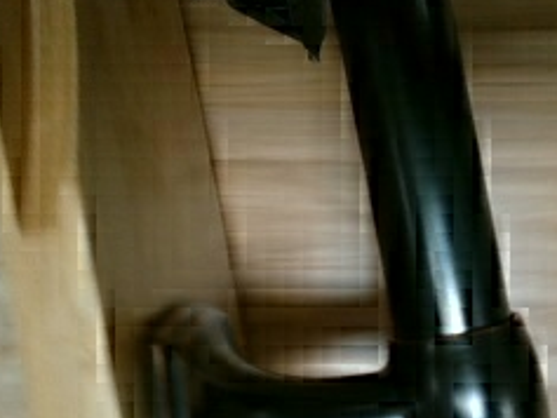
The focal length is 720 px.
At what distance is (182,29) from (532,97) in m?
0.096

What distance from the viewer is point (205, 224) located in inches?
7.33

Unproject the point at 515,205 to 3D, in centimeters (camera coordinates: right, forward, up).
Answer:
(6.5, 19.4, 0.1)

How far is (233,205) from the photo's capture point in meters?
0.204

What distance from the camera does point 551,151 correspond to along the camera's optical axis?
193mm

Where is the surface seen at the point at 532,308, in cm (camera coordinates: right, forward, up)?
(7.0, 19.4, -2.8)

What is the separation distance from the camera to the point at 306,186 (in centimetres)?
20.1

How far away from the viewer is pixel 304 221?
0.201 m

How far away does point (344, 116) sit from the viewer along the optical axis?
200mm

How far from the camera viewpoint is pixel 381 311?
0.199 metres

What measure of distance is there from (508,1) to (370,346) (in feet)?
0.337

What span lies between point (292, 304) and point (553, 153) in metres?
0.083

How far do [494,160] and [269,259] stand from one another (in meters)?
0.068

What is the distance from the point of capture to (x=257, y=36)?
0.203m

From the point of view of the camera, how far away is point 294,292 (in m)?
0.202

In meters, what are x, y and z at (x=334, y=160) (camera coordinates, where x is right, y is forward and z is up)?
(0.016, 0.200, 0.013)

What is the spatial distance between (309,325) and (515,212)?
65mm

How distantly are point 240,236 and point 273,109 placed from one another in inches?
1.43
